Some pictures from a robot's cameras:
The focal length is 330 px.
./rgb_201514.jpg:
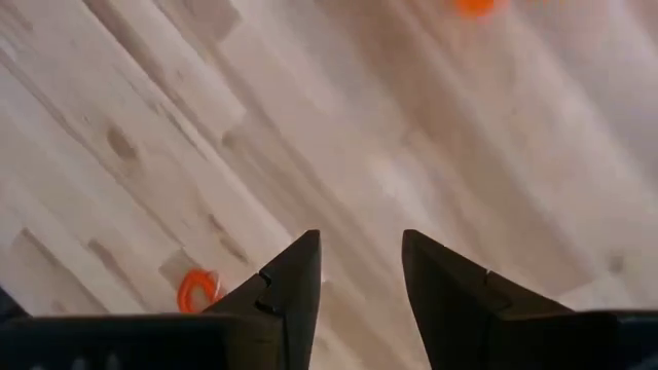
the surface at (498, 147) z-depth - 23.0cm
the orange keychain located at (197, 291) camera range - 31.4cm
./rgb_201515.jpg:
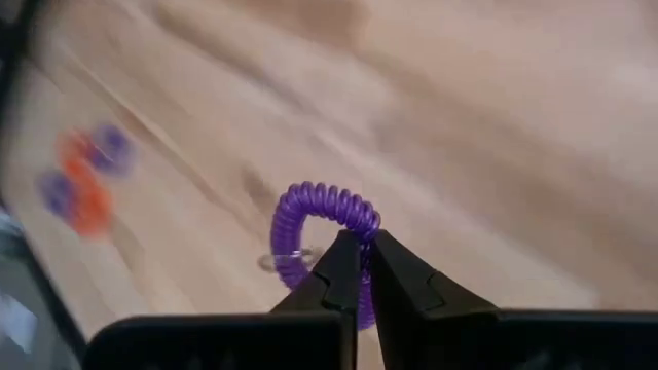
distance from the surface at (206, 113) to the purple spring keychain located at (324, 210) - 21.7cm
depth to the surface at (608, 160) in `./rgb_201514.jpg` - 21.8cm
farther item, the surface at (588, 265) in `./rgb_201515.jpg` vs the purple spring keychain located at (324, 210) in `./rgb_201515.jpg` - the surface at (588, 265) in `./rgb_201515.jpg`
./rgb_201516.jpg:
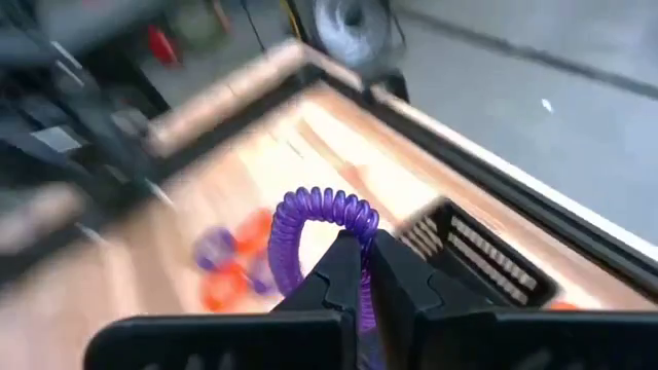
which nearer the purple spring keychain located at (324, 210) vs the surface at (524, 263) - the purple spring keychain located at (324, 210)
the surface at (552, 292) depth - 22.3cm
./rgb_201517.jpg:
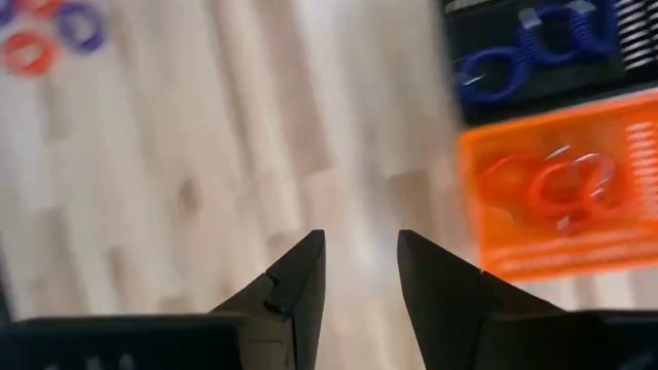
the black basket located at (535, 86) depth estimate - 27.3cm
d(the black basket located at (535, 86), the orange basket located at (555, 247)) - 13.3cm
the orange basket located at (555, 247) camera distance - 27.0cm
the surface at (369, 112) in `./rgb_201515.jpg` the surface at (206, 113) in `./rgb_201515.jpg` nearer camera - the surface at (369, 112) in `./rgb_201515.jpg`
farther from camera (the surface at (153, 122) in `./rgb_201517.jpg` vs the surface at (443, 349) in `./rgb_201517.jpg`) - the surface at (153, 122) in `./rgb_201517.jpg`
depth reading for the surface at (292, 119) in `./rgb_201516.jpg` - 52.6cm
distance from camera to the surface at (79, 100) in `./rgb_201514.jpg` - 27.9cm
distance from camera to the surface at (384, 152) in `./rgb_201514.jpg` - 24.3cm
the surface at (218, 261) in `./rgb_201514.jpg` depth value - 29.9cm
